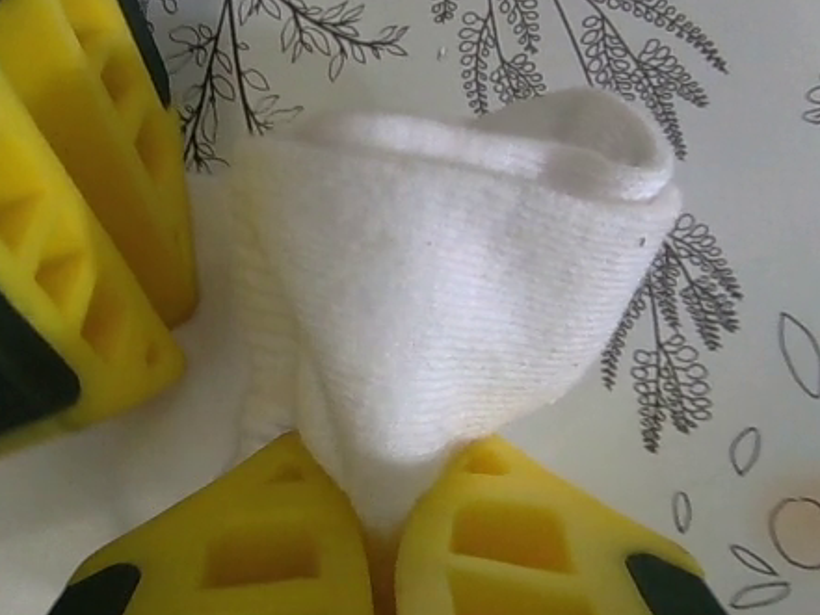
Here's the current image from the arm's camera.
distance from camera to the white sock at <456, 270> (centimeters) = 8
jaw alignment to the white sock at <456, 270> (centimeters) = right 1, up 3
